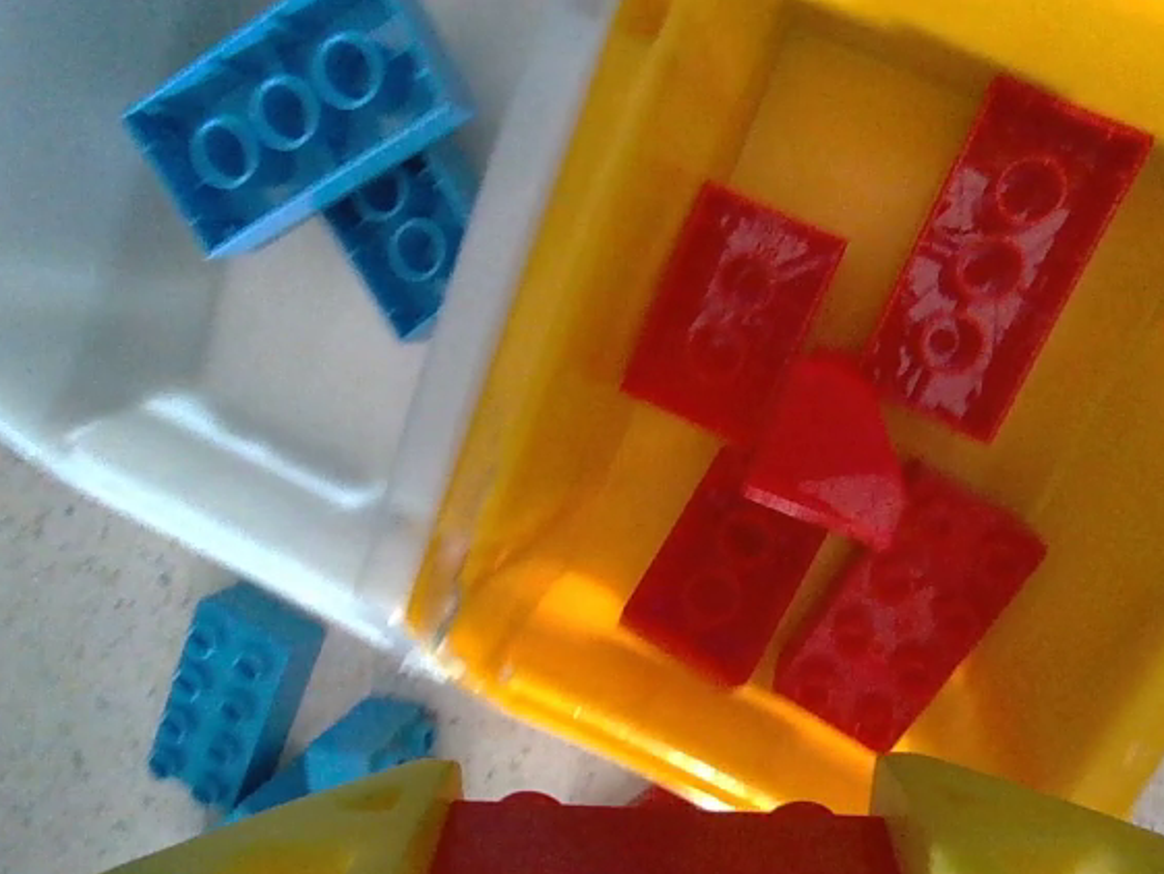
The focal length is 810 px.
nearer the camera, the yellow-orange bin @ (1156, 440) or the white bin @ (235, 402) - The yellow-orange bin.
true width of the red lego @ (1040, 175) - 3.0 cm.
